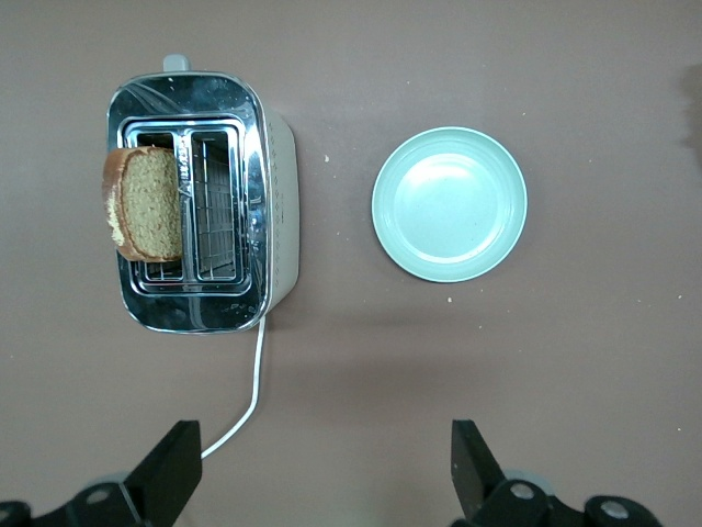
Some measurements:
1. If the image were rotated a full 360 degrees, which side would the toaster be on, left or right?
left
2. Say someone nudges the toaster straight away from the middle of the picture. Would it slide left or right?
left
